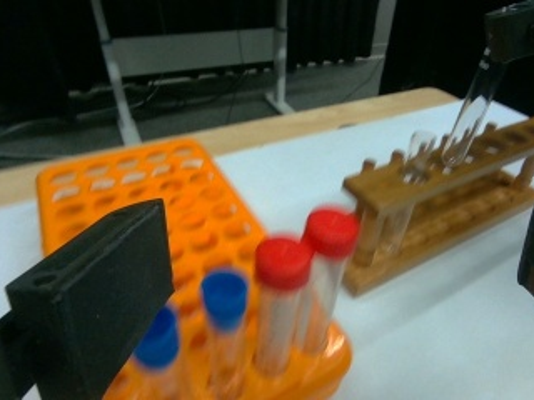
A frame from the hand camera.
the blue cap seen at (226, 287) measured width: 1.4cm
viewer distance to the wooden rack seen at (421, 214): 32.3cm
closest between the orange rack seen at (169, 170) and the blue cap seen at (226, 287): the blue cap
the blue cap seen at (226, 287) length estimate: 2.0cm
